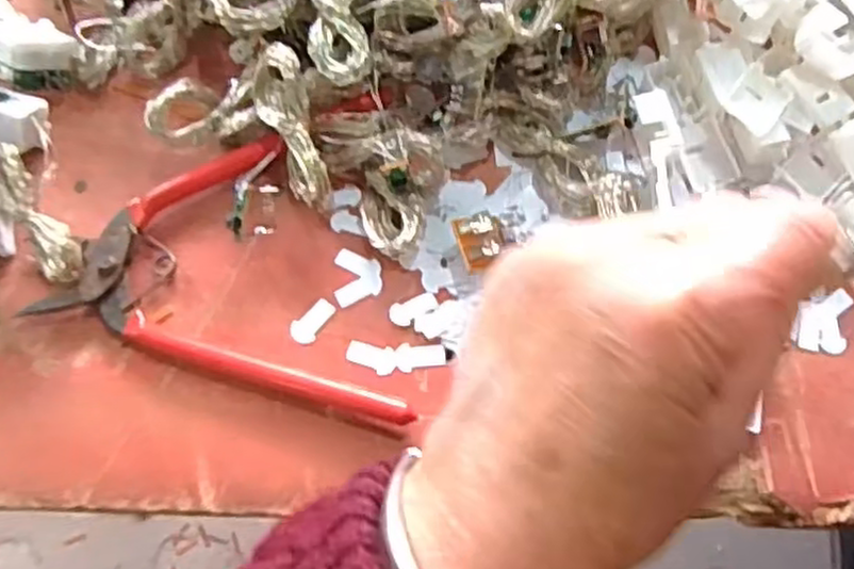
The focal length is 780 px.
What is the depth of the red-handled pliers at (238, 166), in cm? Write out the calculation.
Edges: (34, 303), (414, 419)
Actual size across the view: about 14.4 cm
Apparent size = sqrt((414 - 34)^2 + (419 - 303)^2) = 397 px
Depth = focal length * actual size / apparent size = 780 * 14.4 / 397 = 28.3 cm
